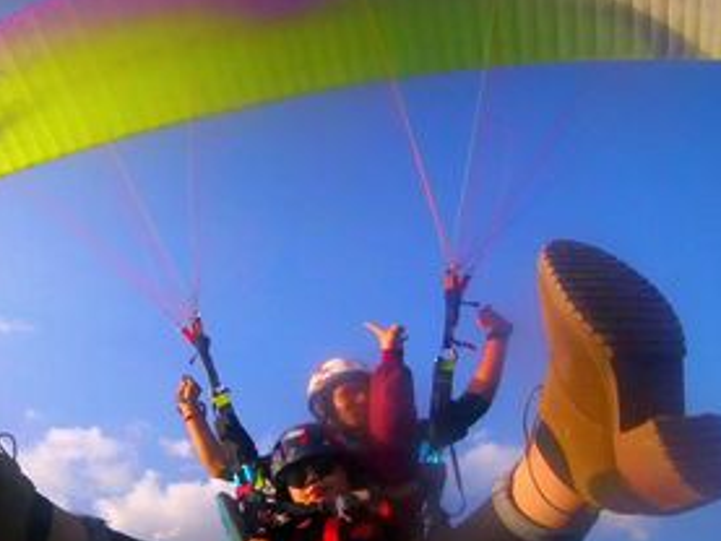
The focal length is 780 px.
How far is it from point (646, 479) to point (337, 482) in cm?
141

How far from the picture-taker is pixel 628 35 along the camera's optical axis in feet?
18.2

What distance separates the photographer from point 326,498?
3.22 meters

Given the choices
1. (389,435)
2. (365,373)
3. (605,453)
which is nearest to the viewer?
(605,453)

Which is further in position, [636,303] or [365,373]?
[365,373]

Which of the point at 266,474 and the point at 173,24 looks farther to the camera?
the point at 173,24

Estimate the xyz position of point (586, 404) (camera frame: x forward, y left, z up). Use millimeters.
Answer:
(2508, -696, -417)

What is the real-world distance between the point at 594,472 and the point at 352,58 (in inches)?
156

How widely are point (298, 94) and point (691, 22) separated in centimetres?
262

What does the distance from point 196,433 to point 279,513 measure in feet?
6.29

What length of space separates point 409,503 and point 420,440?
39 centimetres

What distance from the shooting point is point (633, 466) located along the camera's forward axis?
2332 mm

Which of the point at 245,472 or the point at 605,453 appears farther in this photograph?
the point at 245,472

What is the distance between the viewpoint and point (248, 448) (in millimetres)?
4047

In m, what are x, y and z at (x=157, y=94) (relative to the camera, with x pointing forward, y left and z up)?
(5.62, 1.47, 1.28)

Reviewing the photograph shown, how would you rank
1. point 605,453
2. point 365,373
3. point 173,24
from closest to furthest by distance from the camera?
1. point 605,453
2. point 365,373
3. point 173,24

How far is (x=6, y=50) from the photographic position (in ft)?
16.6

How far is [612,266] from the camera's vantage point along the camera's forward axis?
2.69 meters

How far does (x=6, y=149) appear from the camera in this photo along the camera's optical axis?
18.0ft

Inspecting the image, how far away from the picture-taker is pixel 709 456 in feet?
7.41

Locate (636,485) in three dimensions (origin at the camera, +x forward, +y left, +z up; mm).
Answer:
(2357, -796, -625)

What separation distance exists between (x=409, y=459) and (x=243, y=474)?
94 centimetres

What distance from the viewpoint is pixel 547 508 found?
2599mm
